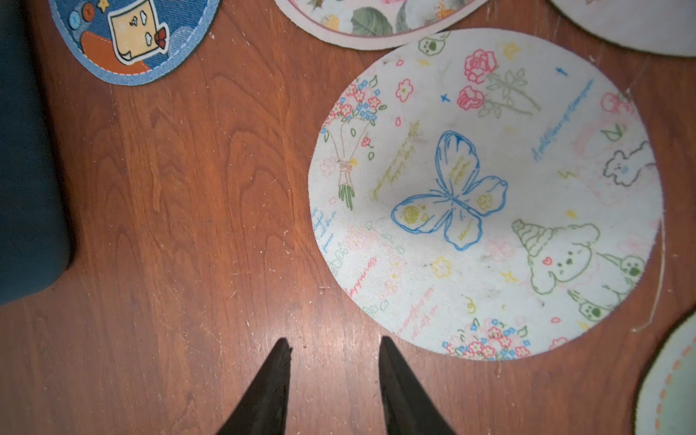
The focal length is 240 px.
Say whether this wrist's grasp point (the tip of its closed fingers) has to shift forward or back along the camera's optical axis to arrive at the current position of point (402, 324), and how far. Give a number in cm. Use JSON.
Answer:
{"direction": "forward", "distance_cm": 6.0}

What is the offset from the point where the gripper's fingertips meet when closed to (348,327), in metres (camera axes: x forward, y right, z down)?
(0.071, 0.007, 0.021)

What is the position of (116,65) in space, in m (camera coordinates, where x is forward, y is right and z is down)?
(0.192, -0.174, -0.109)

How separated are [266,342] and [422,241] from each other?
0.133 meters

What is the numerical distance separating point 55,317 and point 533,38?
441 mm

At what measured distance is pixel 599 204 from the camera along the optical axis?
0.408 ft

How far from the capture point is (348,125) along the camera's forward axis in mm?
151

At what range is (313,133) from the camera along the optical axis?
0.159m

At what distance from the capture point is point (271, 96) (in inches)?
6.42

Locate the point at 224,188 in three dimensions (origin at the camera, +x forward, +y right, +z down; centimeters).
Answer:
(17.9, -8.2, -1.8)

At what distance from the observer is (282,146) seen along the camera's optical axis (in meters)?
0.165

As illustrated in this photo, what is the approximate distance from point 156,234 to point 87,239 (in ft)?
0.272

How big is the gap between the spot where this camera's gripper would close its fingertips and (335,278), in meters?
0.071

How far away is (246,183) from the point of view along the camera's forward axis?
0.174 m

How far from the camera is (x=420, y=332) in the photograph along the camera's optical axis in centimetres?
15.3

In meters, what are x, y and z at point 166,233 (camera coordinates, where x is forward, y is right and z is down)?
(0.197, -0.137, 0.015)

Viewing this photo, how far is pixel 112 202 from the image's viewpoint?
0.687ft

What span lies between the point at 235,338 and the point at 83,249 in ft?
0.555

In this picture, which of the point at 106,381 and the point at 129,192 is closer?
the point at 129,192

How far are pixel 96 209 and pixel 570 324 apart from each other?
353mm

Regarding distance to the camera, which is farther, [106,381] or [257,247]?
[106,381]

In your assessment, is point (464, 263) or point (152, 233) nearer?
point (464, 263)

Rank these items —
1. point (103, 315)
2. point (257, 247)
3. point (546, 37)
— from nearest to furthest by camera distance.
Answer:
point (546, 37), point (257, 247), point (103, 315)

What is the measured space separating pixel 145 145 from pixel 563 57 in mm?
276

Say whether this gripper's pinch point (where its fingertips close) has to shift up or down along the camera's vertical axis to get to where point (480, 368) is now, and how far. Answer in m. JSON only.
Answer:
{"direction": "down", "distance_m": 0.037}

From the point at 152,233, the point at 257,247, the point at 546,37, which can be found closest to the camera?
the point at 546,37

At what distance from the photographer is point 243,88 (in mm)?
168
